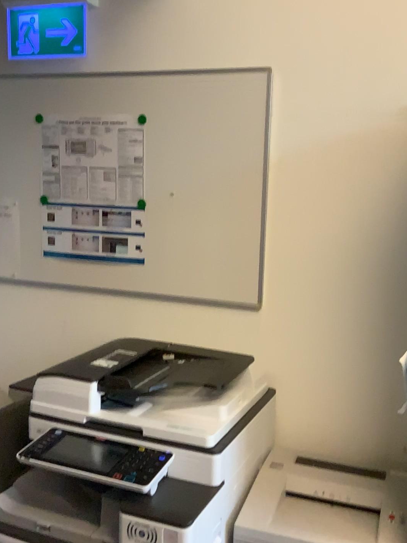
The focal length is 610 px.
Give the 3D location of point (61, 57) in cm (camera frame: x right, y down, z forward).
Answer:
(-48, -73, 209)

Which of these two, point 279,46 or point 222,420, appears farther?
point 279,46

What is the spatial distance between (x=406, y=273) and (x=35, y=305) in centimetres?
133

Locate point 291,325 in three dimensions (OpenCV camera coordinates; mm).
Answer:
(282, 172, 1953)

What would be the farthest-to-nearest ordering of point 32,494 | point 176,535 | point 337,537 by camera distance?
point 32,494 > point 337,537 > point 176,535

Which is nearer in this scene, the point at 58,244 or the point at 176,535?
the point at 176,535

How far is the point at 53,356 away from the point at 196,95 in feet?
3.60

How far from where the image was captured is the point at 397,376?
1859 mm

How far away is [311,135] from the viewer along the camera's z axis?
1844 mm

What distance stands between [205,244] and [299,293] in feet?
1.14

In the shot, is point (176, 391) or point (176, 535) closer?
point (176, 535)

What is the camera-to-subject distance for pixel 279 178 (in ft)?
6.21

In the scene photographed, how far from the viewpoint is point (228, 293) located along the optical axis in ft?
6.59

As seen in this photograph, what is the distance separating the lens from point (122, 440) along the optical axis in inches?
63.5

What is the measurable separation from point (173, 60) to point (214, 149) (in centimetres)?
32

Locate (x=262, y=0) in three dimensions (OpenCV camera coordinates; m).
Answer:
(0.18, -0.82, 1.83)

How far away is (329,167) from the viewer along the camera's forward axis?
1839 mm

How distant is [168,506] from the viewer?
1427 mm

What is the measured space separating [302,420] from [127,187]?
966mm

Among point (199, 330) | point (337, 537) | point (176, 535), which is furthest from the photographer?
point (199, 330)

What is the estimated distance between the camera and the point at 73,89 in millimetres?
2099

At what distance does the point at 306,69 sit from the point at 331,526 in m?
1.28

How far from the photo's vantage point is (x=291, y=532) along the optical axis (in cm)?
153
